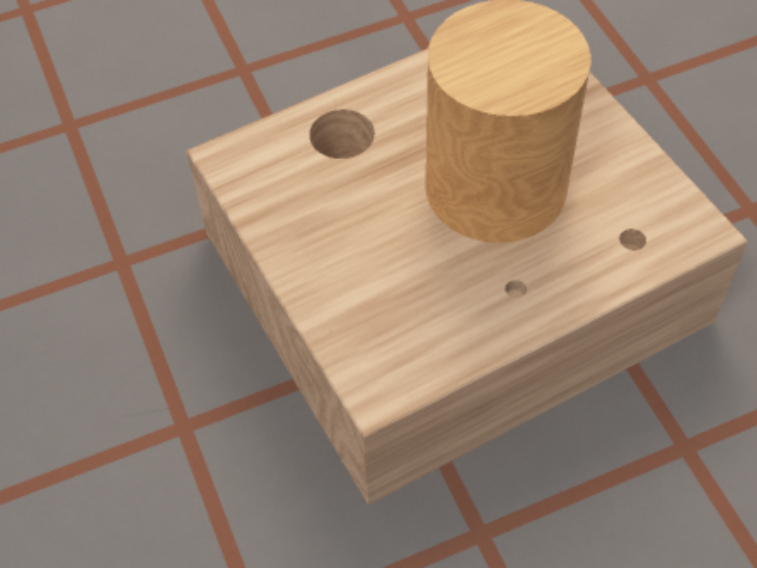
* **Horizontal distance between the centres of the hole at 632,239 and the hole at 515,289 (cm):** 3.4 cm
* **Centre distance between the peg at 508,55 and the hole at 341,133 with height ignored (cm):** 4.5 cm
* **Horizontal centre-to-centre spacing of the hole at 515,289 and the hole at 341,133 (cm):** 6.8 cm
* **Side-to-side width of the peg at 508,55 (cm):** 3.7 cm
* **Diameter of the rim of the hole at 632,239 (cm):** 0.7 cm
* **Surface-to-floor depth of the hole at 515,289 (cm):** 0.4 cm
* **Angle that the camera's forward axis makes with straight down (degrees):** 34°
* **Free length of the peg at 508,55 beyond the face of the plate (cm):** 4.7 cm
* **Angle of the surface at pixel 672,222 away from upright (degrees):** 90°
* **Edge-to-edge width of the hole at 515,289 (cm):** 0.5 cm
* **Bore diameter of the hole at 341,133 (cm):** 1.8 cm
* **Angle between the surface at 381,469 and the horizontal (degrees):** 90°
